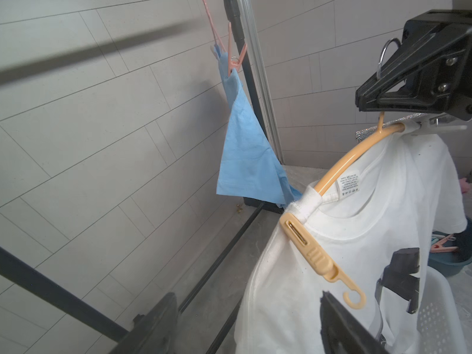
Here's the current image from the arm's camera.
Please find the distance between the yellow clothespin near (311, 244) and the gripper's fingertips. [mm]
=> 73
